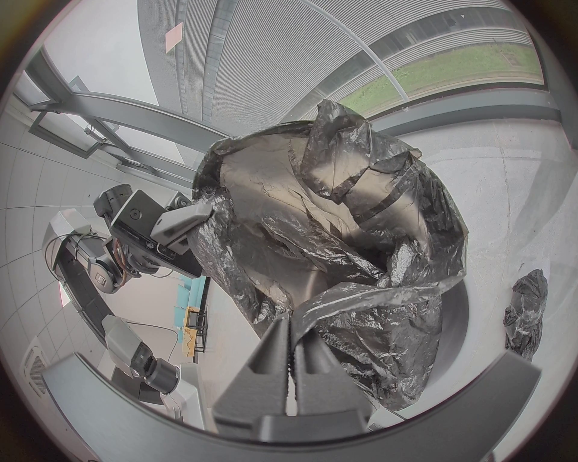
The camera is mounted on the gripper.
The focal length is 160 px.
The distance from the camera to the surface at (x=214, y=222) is 4.5 inches.
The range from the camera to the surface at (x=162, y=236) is 4.5 inches.
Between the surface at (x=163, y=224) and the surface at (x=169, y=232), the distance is 0.4 inches.
